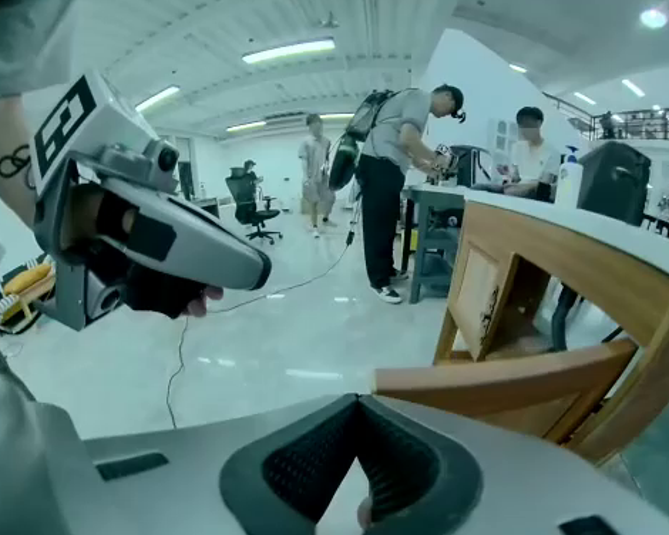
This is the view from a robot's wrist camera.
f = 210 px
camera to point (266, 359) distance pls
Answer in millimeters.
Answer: I'd say 1064 millimeters.
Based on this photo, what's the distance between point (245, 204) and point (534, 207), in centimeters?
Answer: Around 343.1 centimeters, point to point.
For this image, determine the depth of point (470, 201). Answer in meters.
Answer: Approximately 0.525 meters.
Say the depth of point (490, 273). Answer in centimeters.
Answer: Somewhere near 41.2 centimeters.
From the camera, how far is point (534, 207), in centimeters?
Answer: I'd estimate 26.1 centimeters.
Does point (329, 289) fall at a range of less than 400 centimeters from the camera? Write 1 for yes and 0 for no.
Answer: 1
